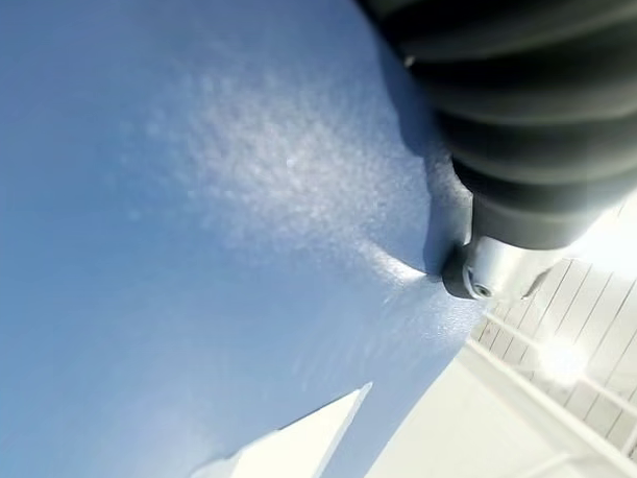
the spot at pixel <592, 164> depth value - 6.0 centimetres
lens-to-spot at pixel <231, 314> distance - 6.8 centimetres
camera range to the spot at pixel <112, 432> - 6.1 centimetres
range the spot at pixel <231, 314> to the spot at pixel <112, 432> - 3.1 centimetres
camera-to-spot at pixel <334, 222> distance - 7.7 centimetres
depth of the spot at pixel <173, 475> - 8.1 centimetres
